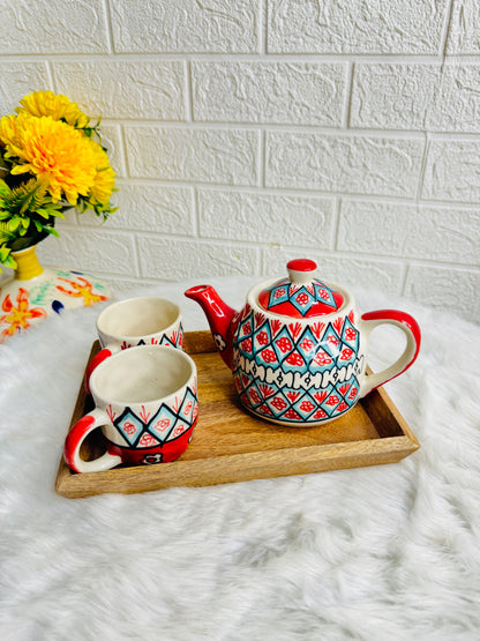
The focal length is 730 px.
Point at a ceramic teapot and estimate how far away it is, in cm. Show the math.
Location: (300, 347)
Edge pixels: (185, 293), (409, 365)
Apparent size = sqrt((409 - 185)^2 + (365 - 293)^2) = 235 px
Actual size: about 18.9 cm
Distance from the camera = focal length * actual size / apparent size = 730 * 18.9 / 235 = 58.7 cm
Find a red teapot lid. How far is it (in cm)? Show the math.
Location: (300, 293)
Edge pixels: (260, 292), (340, 293)
Apparent size = sqrt((340 - 260)^2 + (293 - 292)^2) = 80 px
Actual size: about 6.5 cm
Distance from the camera = focal length * actual size / apparent size = 730 * 6.5 / 80 = 59.3 cm
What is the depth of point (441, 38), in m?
0.744
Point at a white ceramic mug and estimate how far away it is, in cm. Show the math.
Location: (139, 409)
Edge pixels: (76, 471), (190, 357)
Apparent size = sqrt((190 - 76)^2 + (471 - 357)^2) = 161 px
Actual size: about 12.5 cm
Distance from the camera = focal length * actual size / apparent size = 730 * 12.5 / 161 = 56.7 cm
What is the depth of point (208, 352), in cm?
73.6
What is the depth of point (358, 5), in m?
0.746
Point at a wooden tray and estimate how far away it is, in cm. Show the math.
Location: (246, 439)
Edge pixels: (62, 460), (409, 429)
Apparent size = sqrt((409 - 62)^2 + (460 - 429)^2) = 348 px
Actual size: about 28.5 cm
Distance from the camera = focal length * actual size / apparent size = 730 * 28.5 / 348 = 59.8 cm
